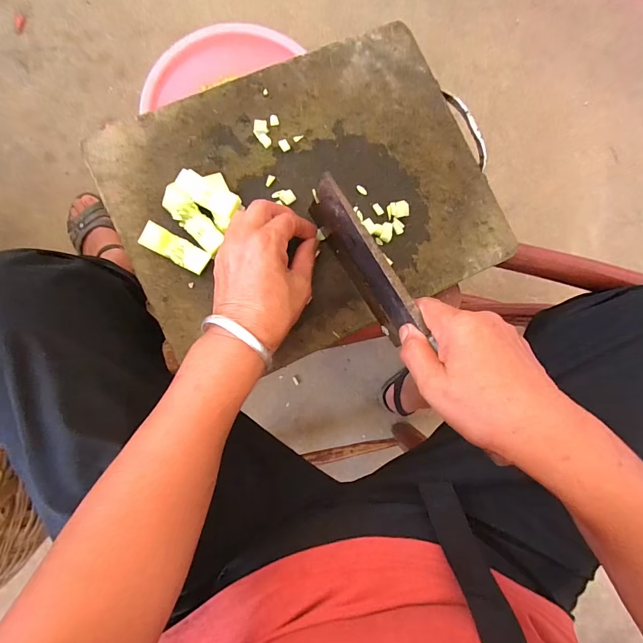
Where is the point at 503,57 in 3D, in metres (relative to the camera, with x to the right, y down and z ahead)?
(0.396, -0.574, 0.801)

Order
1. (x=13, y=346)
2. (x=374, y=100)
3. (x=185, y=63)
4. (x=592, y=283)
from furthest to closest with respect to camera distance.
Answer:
(x=185, y=63) > (x=592, y=283) > (x=374, y=100) > (x=13, y=346)

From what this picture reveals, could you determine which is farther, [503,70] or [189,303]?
[503,70]

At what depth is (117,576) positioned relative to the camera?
200mm

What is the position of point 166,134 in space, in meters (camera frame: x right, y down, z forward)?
(-0.151, -0.182, 0.359)

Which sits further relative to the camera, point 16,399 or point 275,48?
point 275,48

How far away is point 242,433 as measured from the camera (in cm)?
39.8

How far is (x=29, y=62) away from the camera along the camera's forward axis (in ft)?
2.42

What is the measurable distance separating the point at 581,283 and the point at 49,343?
52.4 centimetres

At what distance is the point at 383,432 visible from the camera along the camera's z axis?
0.74 meters

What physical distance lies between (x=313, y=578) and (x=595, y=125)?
1044mm

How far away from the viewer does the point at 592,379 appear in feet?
1.29

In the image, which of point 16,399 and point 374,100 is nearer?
point 16,399

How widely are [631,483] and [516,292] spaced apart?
67.4 cm

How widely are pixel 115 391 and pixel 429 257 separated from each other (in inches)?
12.16

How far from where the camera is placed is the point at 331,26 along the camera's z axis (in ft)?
2.60

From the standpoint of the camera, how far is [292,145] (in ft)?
1.20

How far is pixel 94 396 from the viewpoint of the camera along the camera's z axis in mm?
280

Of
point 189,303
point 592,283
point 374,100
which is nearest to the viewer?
point 189,303

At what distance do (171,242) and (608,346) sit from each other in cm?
45.5

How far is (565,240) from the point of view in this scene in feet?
2.66

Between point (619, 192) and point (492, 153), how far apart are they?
29.9 centimetres

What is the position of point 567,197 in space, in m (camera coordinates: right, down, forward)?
(0.548, -0.277, 0.819)
